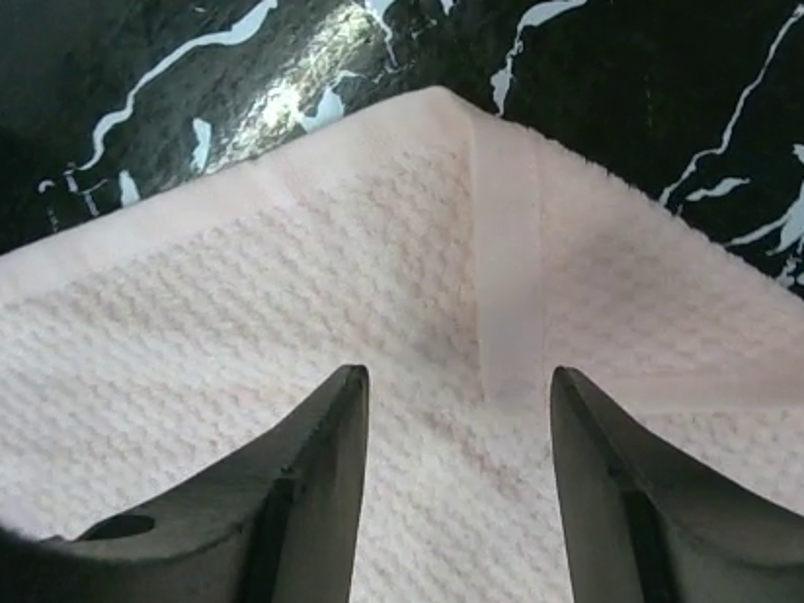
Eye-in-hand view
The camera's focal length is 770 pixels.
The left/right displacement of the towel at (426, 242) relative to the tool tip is 0.007 m left.
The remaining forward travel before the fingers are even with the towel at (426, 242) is 0.033 m.
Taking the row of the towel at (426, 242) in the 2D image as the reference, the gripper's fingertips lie below it.
